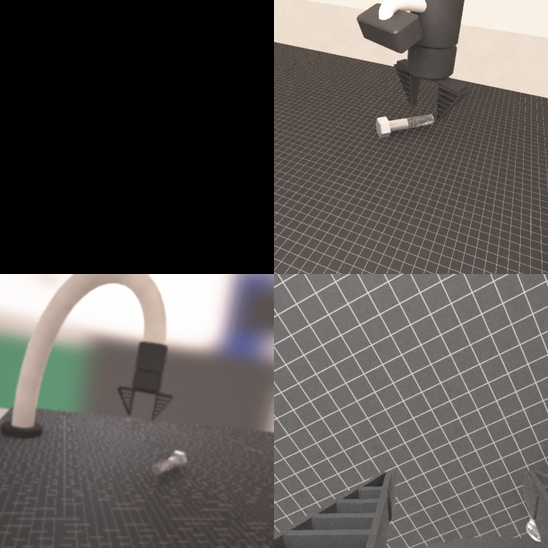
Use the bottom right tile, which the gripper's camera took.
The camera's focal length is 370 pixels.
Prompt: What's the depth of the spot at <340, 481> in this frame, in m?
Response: Looks like 0.239 m.

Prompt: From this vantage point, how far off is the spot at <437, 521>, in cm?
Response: I'd say 24.6 cm.

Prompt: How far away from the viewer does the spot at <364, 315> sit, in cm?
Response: Close to 20.1 cm.

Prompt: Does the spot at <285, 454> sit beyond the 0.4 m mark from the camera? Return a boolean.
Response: false

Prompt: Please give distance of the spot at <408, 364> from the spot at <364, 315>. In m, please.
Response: Somewhere around 0.035 m.

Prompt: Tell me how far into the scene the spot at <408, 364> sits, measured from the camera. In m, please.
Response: I'd say 0.209 m.

